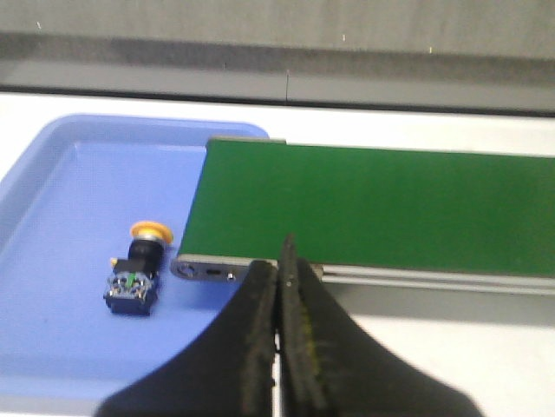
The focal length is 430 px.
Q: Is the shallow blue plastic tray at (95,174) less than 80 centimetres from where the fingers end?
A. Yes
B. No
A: A
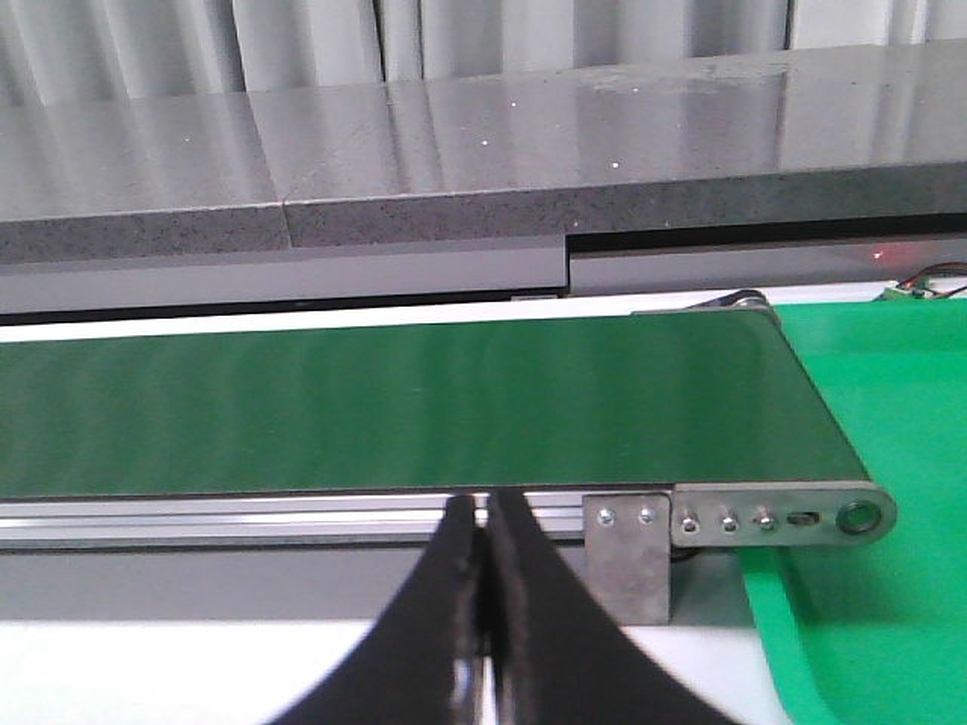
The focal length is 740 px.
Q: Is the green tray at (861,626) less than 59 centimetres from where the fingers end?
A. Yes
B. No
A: A
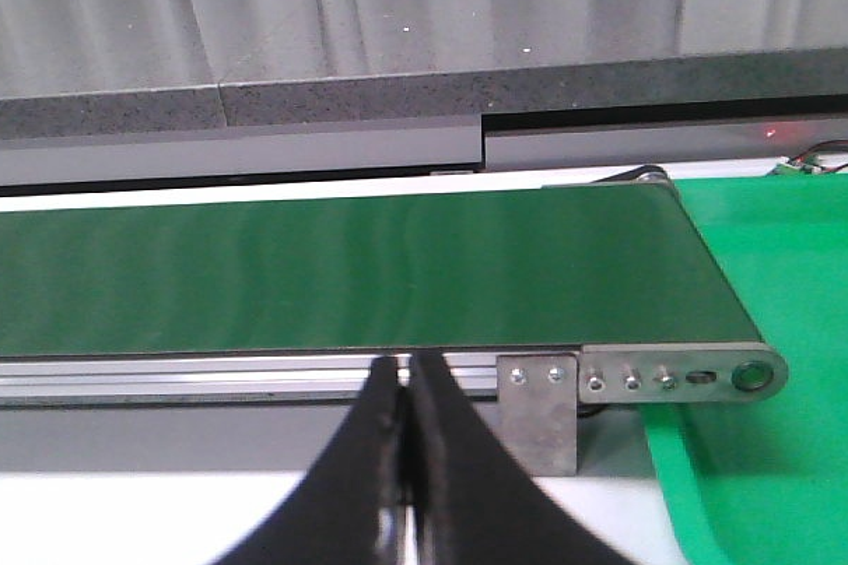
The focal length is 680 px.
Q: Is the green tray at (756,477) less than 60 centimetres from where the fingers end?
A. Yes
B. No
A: A
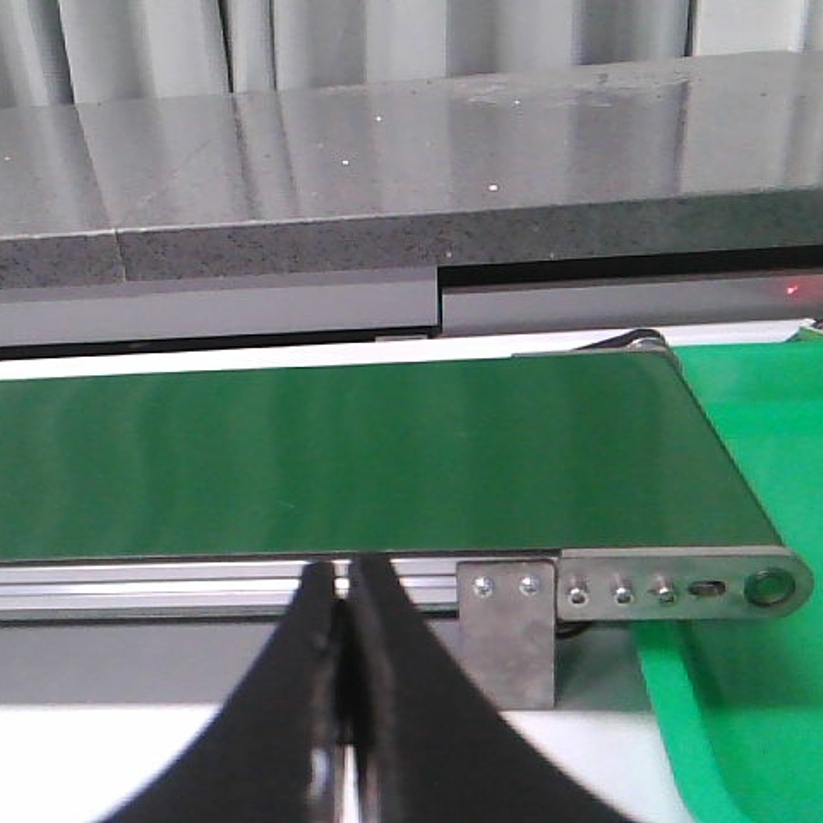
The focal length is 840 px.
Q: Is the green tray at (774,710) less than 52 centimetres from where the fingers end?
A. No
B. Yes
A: B
